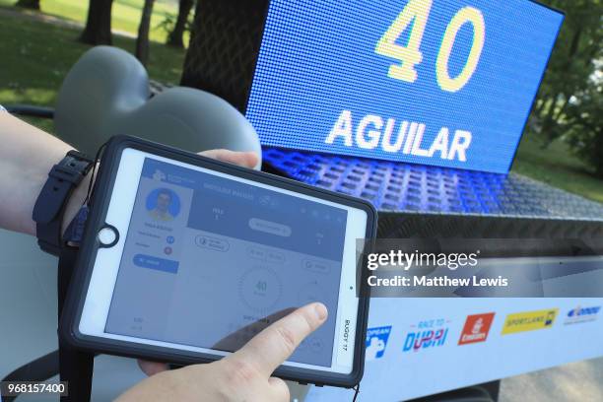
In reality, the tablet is 139 millimeters wide.
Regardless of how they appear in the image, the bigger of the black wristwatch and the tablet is the tablet.
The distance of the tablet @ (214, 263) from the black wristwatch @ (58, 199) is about 129 millimeters.
